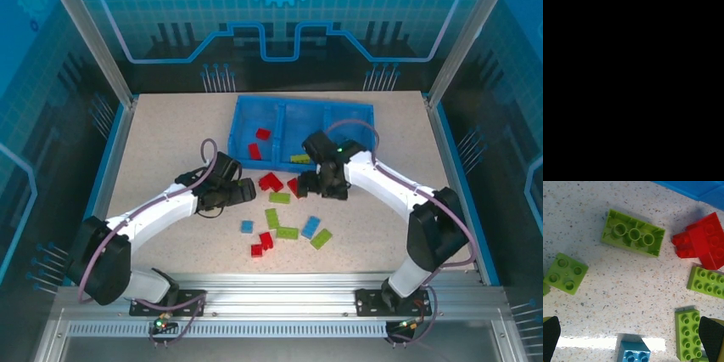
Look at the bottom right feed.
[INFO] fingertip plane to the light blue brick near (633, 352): 0.035 metres
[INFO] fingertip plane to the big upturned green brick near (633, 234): 0.093 metres
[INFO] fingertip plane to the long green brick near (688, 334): 0.064 metres
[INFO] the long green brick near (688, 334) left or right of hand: right
